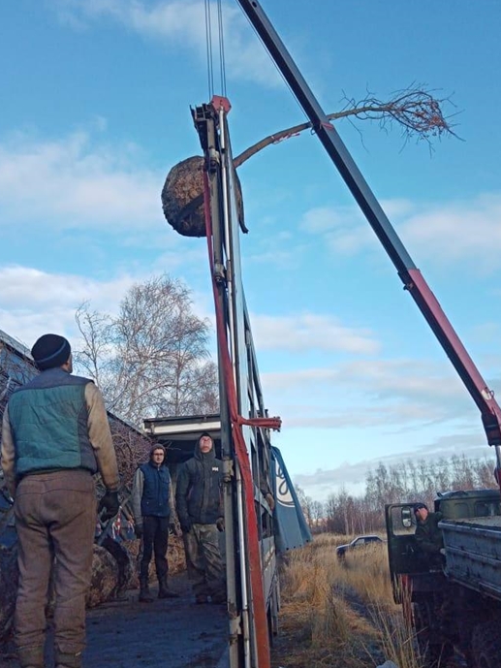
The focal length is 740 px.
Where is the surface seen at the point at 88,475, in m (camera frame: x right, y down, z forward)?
(-0.75, 0.66, 3.49)

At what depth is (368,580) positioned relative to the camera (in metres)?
15.4

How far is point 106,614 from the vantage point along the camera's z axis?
6.41 m

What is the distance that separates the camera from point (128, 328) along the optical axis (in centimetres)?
2580

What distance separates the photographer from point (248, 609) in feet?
9.58

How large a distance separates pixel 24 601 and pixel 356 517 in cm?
5864

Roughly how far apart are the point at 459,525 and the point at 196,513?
2.59 m

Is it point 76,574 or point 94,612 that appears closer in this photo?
point 76,574

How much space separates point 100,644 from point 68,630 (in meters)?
1.71

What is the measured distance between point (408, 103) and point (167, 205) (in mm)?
3339

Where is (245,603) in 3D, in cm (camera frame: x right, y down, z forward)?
(-2, 104, 291)

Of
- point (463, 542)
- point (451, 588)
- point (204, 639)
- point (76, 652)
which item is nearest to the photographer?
point (76, 652)

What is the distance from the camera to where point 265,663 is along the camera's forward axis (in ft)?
9.42

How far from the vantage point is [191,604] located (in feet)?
22.8

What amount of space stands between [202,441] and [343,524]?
169 feet

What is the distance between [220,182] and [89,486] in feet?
5.06

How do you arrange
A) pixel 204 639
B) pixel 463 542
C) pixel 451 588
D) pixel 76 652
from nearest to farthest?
pixel 76 652
pixel 204 639
pixel 463 542
pixel 451 588

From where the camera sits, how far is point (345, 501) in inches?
2701

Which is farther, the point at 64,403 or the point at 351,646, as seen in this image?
the point at 351,646

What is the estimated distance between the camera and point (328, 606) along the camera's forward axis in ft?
26.5

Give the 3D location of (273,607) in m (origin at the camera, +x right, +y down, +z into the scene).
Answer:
(0.20, 2.31, 6.36)

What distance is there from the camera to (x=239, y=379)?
3345 mm

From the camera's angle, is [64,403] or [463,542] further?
[463,542]
